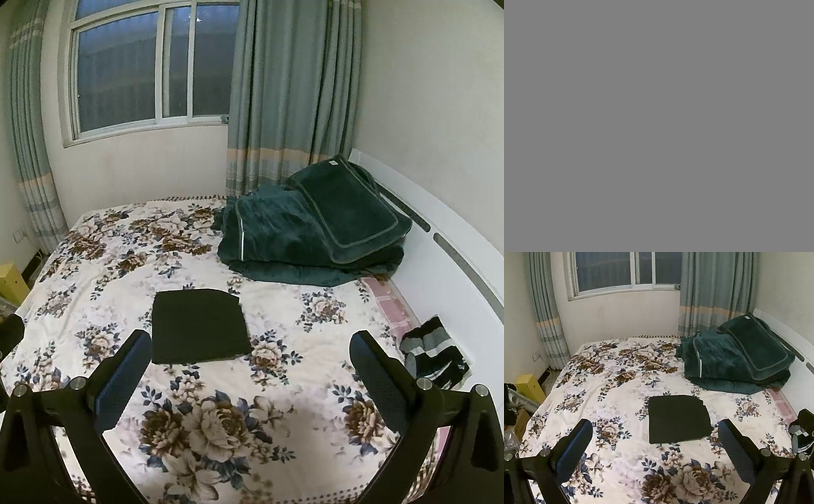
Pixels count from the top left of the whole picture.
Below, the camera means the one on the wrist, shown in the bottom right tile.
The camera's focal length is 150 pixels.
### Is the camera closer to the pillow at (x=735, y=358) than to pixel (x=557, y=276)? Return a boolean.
True

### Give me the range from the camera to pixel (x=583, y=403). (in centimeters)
84.0 centimeters

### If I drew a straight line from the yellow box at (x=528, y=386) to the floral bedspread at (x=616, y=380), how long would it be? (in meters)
1.060 meters

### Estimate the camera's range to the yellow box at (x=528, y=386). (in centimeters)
114.9 centimeters

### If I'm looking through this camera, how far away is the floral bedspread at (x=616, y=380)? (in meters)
1.011 meters

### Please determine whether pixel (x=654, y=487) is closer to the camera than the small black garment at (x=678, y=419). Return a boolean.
True

